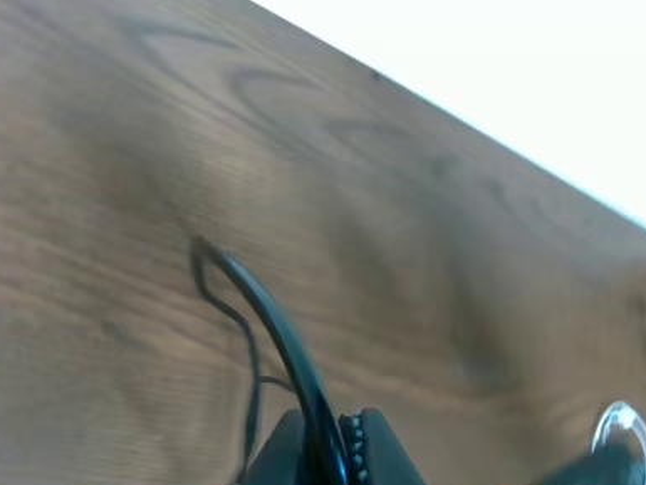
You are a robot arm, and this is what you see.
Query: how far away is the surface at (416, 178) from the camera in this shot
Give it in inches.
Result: 22.3 inches
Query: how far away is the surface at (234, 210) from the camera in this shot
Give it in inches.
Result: 17.0 inches
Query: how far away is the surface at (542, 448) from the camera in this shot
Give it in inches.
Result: 20.9 inches
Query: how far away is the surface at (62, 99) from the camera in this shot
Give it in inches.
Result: 15.2 inches
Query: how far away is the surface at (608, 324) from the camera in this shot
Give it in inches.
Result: 26.6 inches
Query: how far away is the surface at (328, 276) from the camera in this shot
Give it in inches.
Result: 18.1 inches
